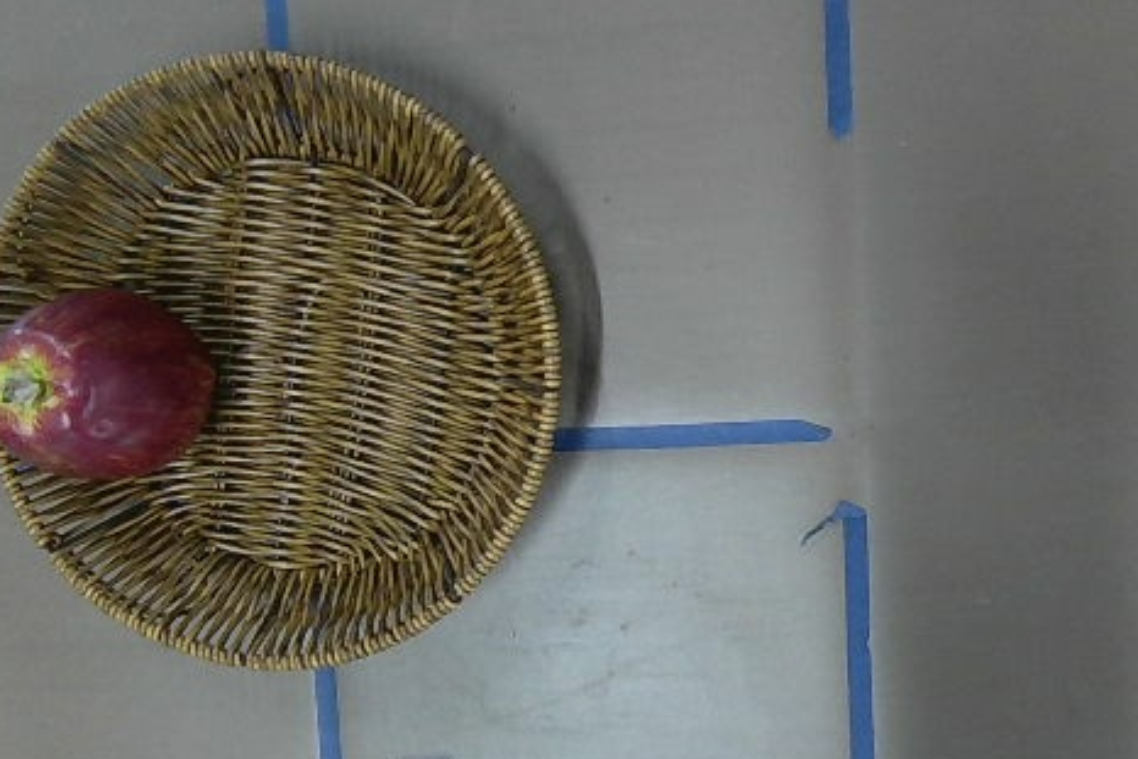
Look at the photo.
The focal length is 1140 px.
What is the true 3D distance from the apple at <96, 384> to the basket at <350, 262>?
[a] 4.4 inches
[b] 9.1 inches
[c] 39.1 inches
[d] 18.8 inches
[a]

the apple at <96, 384>, width
[a] 1.4 inches
[b] 3.0 inches
[c] 2.0 inches
[d] 4.5 inches
[b]

At what distance from the camera does the apple at <96, 384> appear?
[a] 124.9 inches
[b] 16.8 inches
[c] 32.8 inches
[d] 64.0 inches
[b]

Tell me the distance from the viewpoint to the basket at <350, 262>.
[a] 19.1 inches
[b] 9.8 inches
[c] 5.0 inches
[a]

